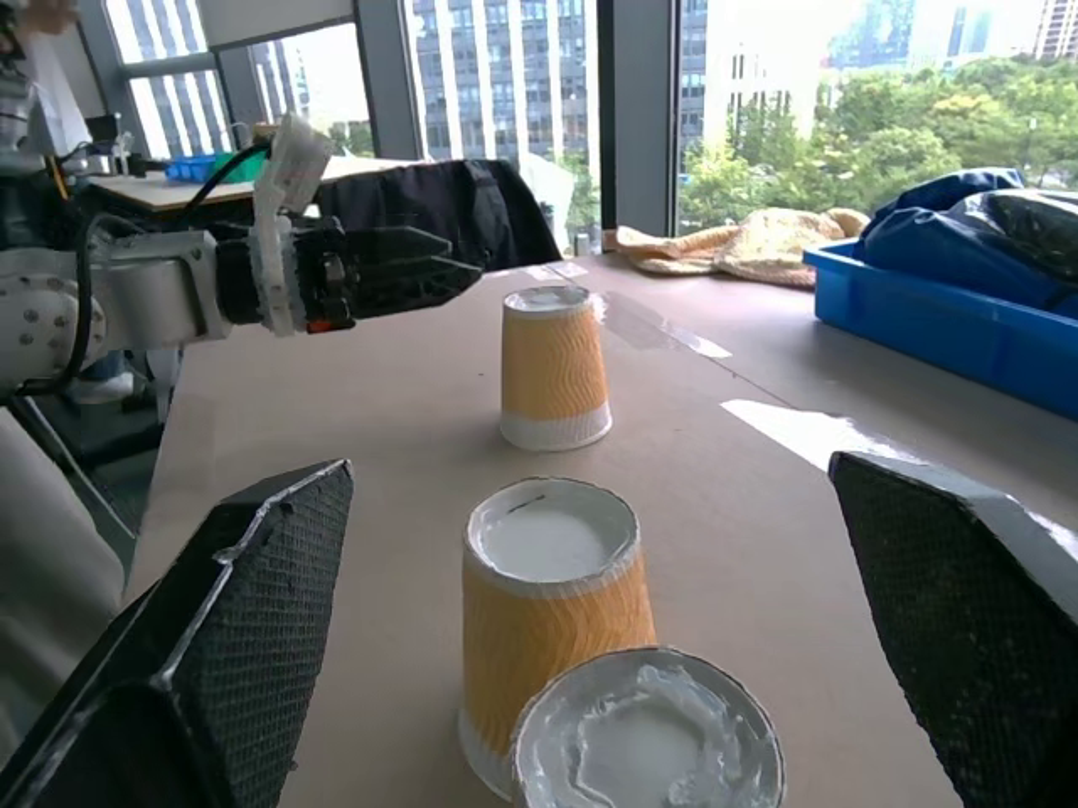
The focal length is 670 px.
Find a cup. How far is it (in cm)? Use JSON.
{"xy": [556, 403], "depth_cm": 39.1}
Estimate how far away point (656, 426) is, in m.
0.41
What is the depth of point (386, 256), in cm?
37.3
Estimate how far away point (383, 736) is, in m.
0.23
